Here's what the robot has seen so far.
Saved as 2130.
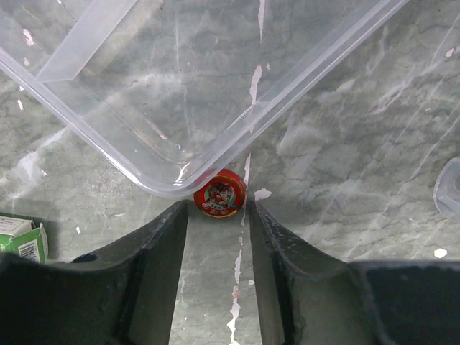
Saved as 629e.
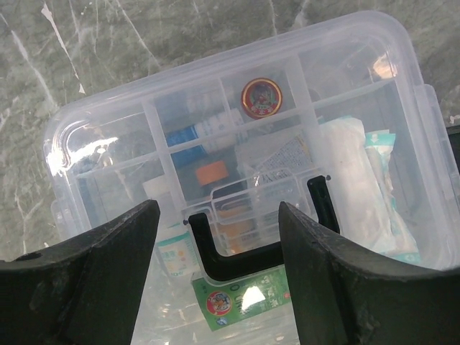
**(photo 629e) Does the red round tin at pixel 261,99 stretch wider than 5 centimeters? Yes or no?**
No

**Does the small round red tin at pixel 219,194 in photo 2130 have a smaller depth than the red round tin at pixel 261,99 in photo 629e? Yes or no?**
Yes

